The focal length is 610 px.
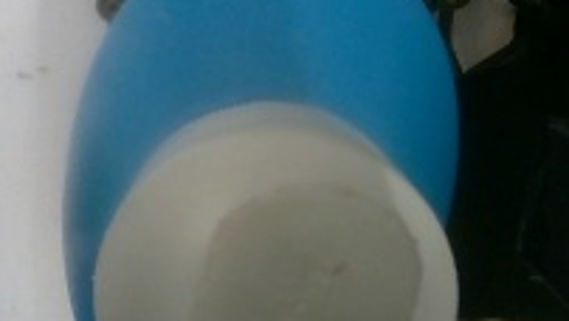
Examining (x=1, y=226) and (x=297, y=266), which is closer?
(x=297, y=266)

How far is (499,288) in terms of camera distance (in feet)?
1.911

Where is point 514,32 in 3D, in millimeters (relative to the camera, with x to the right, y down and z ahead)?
(187, -107, 530)

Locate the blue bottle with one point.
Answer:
(254, 108)

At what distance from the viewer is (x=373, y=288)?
3.04 inches

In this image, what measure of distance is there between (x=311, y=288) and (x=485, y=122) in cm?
50.1

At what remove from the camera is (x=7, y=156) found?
382 mm

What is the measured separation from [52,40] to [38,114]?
0.049 m

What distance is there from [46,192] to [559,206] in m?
0.356

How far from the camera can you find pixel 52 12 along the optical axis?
36.2cm

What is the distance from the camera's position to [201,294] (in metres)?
0.077

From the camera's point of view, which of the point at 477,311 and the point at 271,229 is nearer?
the point at 271,229

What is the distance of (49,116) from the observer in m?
0.380

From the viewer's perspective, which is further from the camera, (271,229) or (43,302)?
(43,302)

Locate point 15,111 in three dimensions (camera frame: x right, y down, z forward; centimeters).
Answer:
(-17.4, -3.1, 37.5)

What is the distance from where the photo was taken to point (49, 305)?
16.37 inches

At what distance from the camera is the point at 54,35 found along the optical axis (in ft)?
1.204

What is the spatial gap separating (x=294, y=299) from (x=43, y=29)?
341mm
